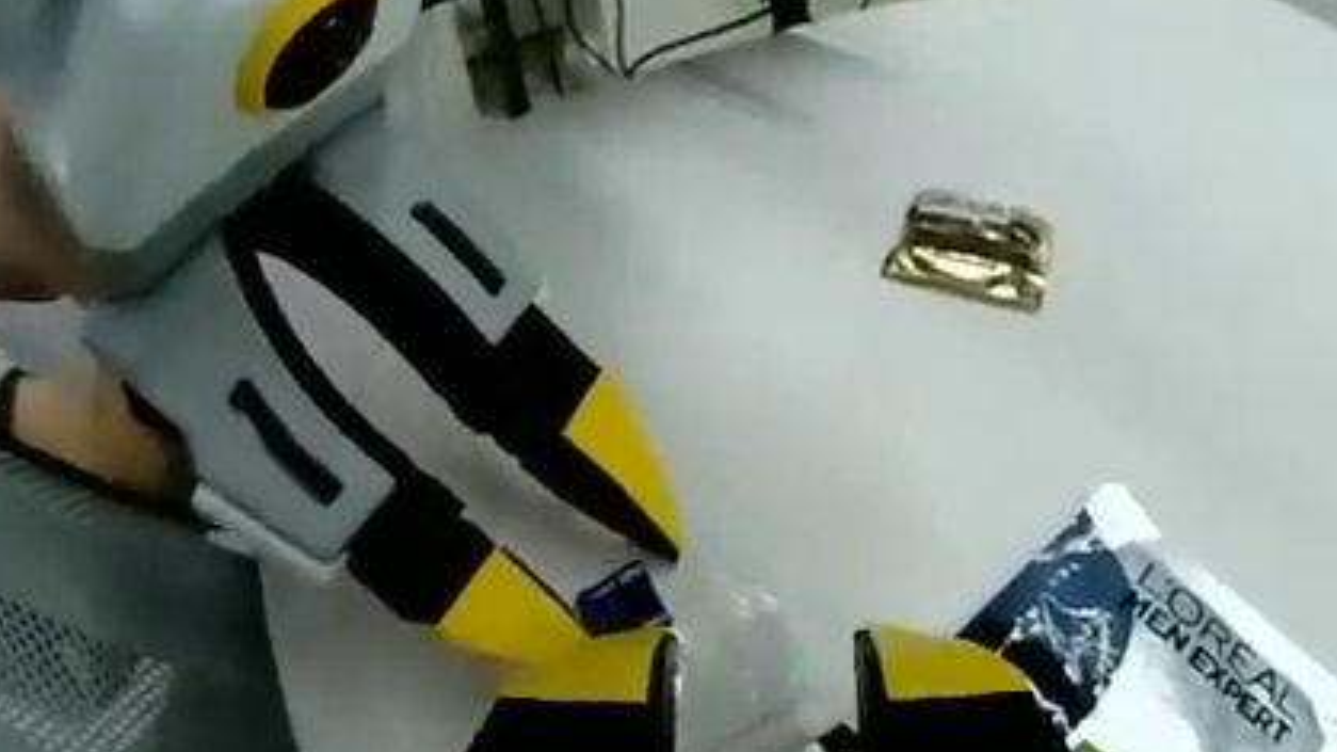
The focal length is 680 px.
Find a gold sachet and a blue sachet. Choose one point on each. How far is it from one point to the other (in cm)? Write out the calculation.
Gold sachet: pixel (970, 248), depth: about 26.6 cm
Blue sachet: pixel (618, 596), depth: about 16.8 cm
Gap in the image plane: about 16.1 cm
Depth gap = 26.6 - 16.8 = 9.8 cm
Straight-line distance = sqrt(gap in the image plane^2 + depth gap^2) = sqrt(16.1^2 + 9.8^2) = 18.8 cm
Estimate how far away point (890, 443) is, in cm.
20.2
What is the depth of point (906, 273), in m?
0.259
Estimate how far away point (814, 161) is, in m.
0.327
